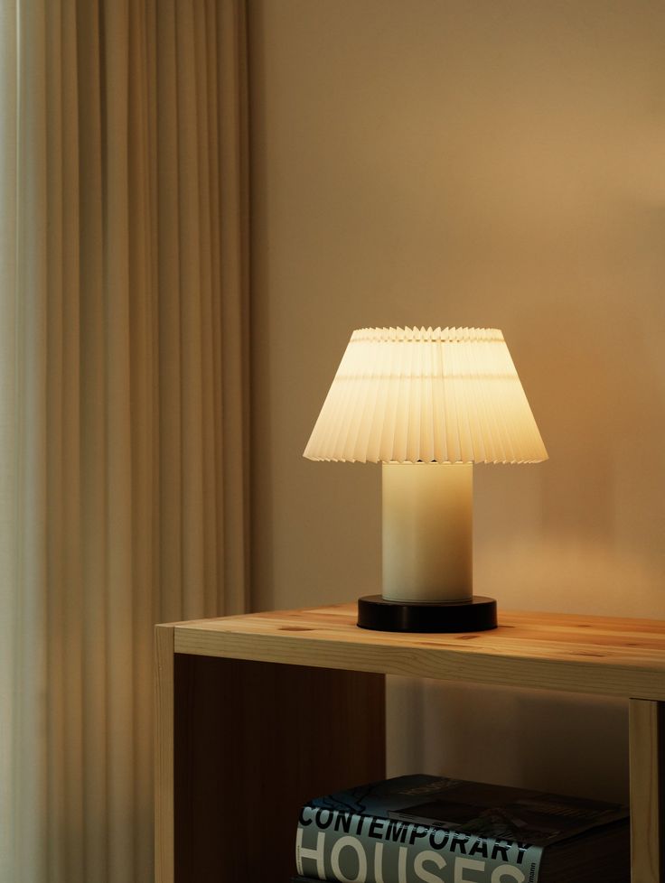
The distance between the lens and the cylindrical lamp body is 1.99 metres.
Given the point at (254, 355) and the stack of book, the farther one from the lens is the point at (254, 355).
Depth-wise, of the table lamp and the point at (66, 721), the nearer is the table lamp.
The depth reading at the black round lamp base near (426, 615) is 1.94 metres.
